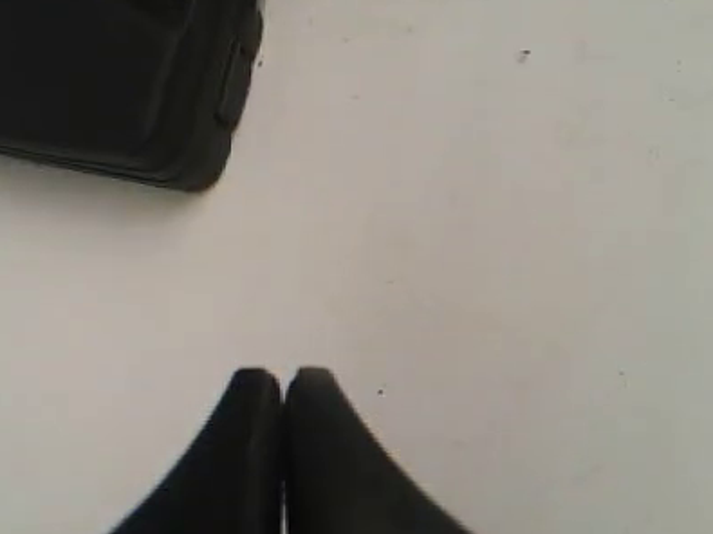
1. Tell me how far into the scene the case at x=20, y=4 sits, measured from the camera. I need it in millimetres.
334 mm
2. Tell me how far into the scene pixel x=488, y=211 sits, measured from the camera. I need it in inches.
12.7 in
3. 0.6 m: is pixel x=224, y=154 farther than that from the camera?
no
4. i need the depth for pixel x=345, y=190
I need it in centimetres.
34.0 cm
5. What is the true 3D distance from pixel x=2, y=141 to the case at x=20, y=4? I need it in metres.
0.054 m
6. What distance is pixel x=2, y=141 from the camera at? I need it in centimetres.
33.4 cm
